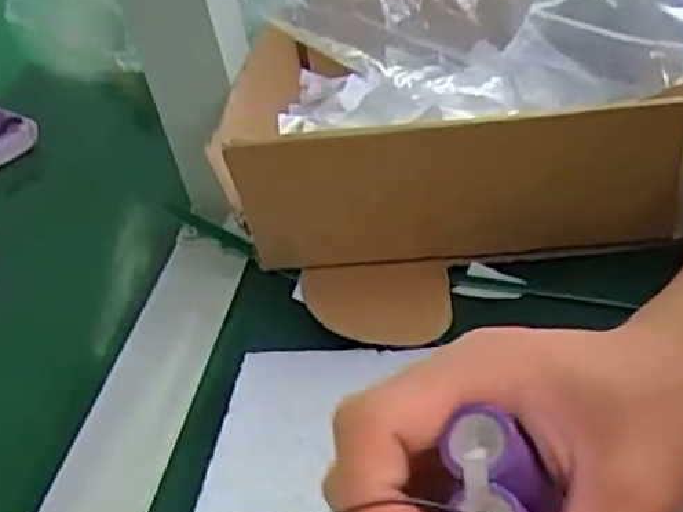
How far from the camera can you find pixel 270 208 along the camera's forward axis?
1.231 feet

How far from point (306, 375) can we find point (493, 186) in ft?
0.374

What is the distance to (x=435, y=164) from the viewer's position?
1.148ft

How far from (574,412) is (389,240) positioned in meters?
0.195

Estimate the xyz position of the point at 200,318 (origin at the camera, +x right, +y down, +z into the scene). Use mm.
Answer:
(-61, 29, 392)

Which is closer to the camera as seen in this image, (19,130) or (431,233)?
(431,233)

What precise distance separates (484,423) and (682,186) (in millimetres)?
209

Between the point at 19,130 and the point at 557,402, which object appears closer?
the point at 557,402

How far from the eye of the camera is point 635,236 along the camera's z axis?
14.40 inches

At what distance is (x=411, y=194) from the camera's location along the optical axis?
14.37 inches

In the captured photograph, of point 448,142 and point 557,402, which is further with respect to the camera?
point 448,142

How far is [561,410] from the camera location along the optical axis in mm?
194

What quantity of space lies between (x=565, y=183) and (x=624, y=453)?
0.606ft

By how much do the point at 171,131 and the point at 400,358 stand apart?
180 millimetres

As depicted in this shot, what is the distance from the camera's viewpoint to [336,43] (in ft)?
1.434

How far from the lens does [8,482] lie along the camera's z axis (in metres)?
0.716

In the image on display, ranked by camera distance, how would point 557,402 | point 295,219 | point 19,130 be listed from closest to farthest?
1. point 557,402
2. point 295,219
3. point 19,130

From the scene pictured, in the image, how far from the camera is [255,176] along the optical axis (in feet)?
1.193

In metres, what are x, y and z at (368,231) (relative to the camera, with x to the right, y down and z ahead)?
(0.014, -0.011, 0.379)

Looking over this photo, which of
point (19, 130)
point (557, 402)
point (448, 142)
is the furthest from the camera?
point (19, 130)

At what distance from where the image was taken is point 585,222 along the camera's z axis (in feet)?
1.201

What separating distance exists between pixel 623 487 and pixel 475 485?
3.9 cm

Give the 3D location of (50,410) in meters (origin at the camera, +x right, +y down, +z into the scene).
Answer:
(-0.228, 0.127, 0.709)
